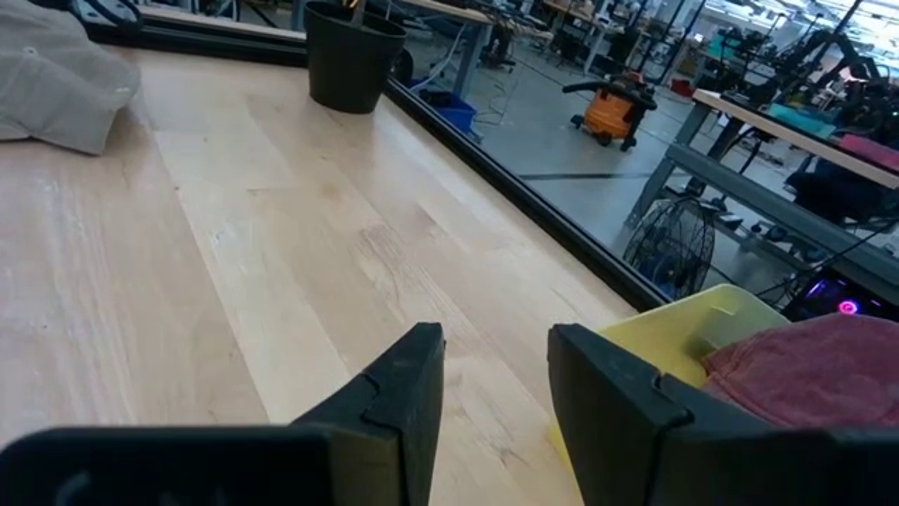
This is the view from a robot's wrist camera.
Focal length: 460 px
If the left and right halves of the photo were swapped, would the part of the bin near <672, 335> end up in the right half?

no

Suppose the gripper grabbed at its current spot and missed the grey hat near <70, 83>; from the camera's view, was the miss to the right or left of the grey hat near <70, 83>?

right

